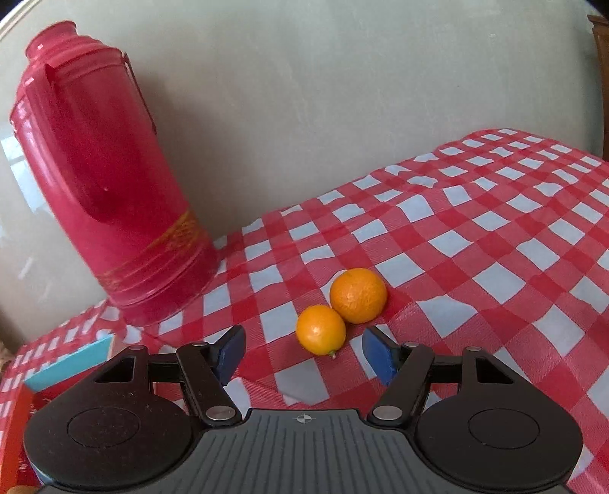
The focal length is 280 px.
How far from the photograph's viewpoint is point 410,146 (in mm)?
414

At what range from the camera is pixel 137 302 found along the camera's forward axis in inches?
10.26

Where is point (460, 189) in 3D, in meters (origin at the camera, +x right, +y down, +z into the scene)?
(0.179, -0.085, 0.283)

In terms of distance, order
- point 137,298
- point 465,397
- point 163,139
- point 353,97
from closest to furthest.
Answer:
point 465,397 < point 137,298 < point 163,139 < point 353,97

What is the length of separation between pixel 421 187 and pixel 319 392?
253 mm

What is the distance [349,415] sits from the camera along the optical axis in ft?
0.199

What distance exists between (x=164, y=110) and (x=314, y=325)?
0.334 metres

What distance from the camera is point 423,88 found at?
368mm

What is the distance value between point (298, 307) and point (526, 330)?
17.4 cm

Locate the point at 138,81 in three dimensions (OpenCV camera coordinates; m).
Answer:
(-0.220, -0.241, 0.271)

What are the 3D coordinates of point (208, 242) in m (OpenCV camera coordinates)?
(-0.114, -0.025, 0.322)

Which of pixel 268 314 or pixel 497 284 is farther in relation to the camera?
pixel 268 314

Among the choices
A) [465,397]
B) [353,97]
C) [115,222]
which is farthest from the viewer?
[353,97]

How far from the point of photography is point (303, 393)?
0.549 ft

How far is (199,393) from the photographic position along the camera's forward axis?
2.68 inches

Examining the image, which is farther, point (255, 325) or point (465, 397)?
point (255, 325)

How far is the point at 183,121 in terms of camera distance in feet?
1.046

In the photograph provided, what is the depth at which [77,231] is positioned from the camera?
0.211m

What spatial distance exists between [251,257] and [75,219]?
0.648 ft

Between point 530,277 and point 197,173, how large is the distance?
0.397 meters

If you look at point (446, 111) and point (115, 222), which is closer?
point (115, 222)

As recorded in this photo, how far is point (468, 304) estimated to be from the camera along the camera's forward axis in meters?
0.176

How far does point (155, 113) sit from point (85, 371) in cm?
31.9
